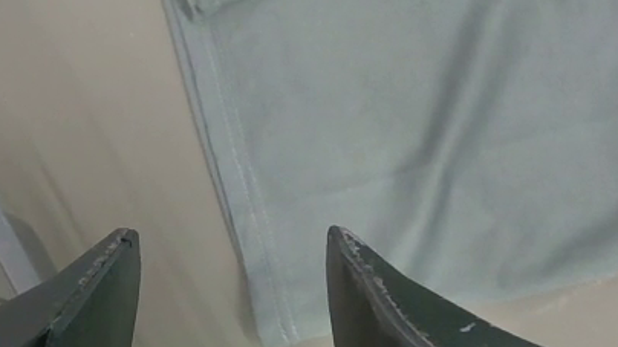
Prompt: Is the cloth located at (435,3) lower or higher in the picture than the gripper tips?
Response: higher

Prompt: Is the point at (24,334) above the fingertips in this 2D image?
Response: no

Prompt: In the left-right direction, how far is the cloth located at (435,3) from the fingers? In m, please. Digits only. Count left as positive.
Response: -0.111

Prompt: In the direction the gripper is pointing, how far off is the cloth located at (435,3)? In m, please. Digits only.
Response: 0.198

